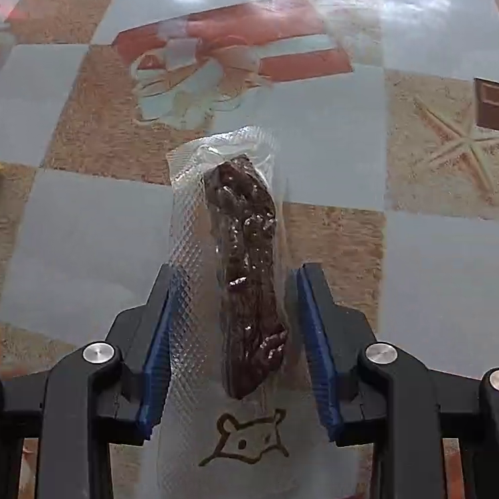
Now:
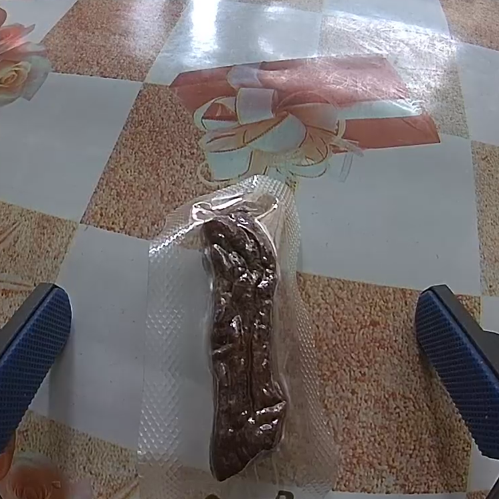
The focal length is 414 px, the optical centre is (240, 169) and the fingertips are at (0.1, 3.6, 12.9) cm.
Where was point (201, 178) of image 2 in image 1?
[134, 120]
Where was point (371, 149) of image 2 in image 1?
[282, 82]
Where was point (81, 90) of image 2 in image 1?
[39, 58]
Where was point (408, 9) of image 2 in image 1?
out of view
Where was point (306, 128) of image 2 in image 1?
[225, 68]
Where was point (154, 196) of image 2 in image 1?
[96, 139]
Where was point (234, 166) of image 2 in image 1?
[161, 107]
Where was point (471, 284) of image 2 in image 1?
[375, 201]
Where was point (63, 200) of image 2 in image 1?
[27, 151]
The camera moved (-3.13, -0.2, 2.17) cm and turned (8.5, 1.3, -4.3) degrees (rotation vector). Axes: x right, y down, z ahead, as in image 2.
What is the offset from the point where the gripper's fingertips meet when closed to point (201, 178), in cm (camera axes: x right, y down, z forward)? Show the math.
Same point in image 1: (134, 120)
Lens distortion: small
Corrected for the turn = (134, 120) rotated by (-8.5, -1.3, 4.3) degrees = (126, 173)
Parallax in x = 126 - 201 = -75 px
Pixels from centre = 126 - 240 = -114 px
Depth = (focal length * move right - pixels from centre * move ahead) / parallax = (414 * (-3.13) - (-114) * 2.17) / (-75) = (-1295.82 - (-247.38)) / (-75) = -1048.44 / (-75) = 14.0 cm
Right of the camera = (x - centre x) * depth / focal length = (201 - 240) * 14.0 / 414 = -1.3 cm
Down from the camera = (y - centre y) * depth / focal length = (178 - 169) * 14.0 / 414 = 0.3 cm
From the fingertips = (right, down, depth) - fingertips = (-1.3, 0.3, 14.0) - (0.1, 3.6, 12.9) = (-1.4, -3.3, 1.1) cm
If I closed now, would that point be between the fingertips? no
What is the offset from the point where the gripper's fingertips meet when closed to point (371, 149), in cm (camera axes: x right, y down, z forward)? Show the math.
Same point in image 1: (282, 82)
Lens distortion: small
Corrected for the turn = (282, 82) rotated by (-8.5, -1.3, 4.3) degrees = (276, 148)
Parallax in x = 276 - 371 = -95 px
Pixels from centre = 276 - 240 = 36 px
Depth = (focal length * move right - pixels from centre * move ahead) / parallax = (414 * (-3.13) - 36 * 2.17) / (-95) = (-1295.82 - 78.12) / (-95) = -1373.94 / (-95) = 14.5 cm
Right of the camera ~ 4.8 cm
Down from the camera ~ -0.7 cm
From the fingertips = (right, down, depth) - fingertips = (4.8, -0.7, 14.5) - (0.1, 3.6, 12.9) = (4.7, -4.3, 1.6) cm
If I closed now, would that point be between the fingertips? no
